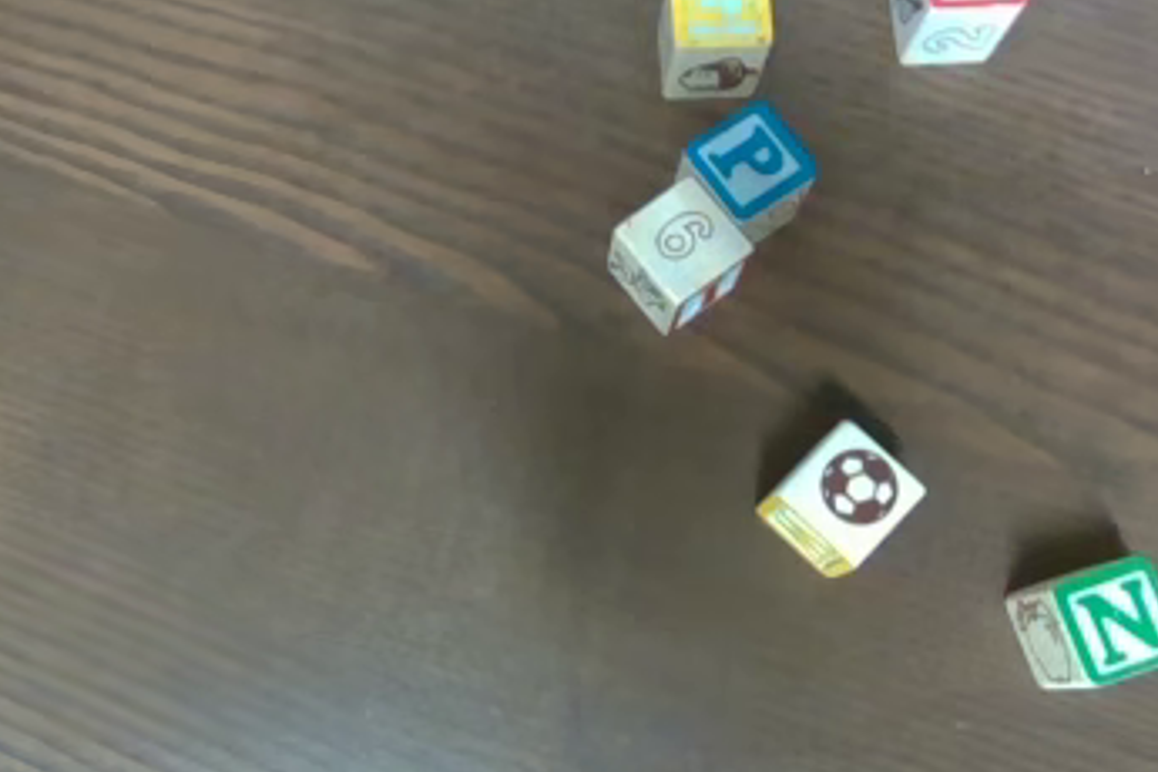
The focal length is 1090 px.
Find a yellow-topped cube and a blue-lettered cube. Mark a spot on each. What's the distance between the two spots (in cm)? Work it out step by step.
Yellow-topped cube: pixel (716, 15), depth: about 33.6 cm
Blue-lettered cube: pixel (753, 162), depth: about 32.5 cm
Gap across the image: about 5.0 cm
Depth gap = 33.6 - 32.5 = 1.1 cm
Distance = sqrt(gap across the image^2 + depth gap^2) = sqrt(5.0^2 + 1.1^2) = 5.1 cm
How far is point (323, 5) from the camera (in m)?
0.376
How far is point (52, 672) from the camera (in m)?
0.332
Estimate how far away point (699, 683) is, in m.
0.324
